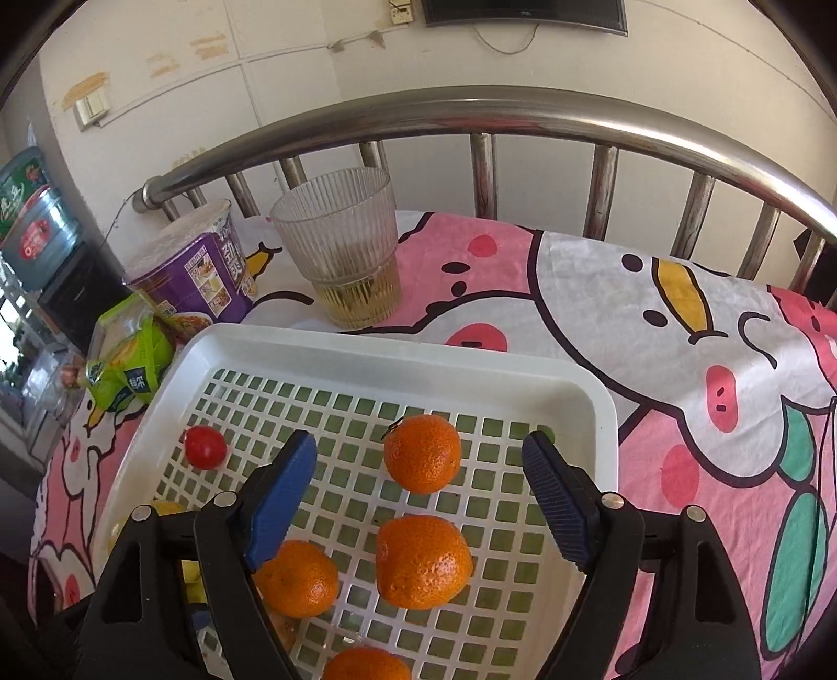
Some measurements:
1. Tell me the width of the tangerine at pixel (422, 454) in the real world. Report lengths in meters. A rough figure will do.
Approximately 0.04 m
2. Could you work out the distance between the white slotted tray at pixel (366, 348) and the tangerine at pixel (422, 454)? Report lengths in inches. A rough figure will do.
Approximately 3 in
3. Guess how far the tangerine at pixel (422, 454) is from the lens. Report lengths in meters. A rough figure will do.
Approximately 0.14 m
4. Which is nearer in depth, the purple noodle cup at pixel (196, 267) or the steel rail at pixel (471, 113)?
The purple noodle cup
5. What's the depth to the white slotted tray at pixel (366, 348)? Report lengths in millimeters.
Approximately 192 mm
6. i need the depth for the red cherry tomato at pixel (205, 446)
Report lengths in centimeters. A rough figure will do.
Approximately 17 cm
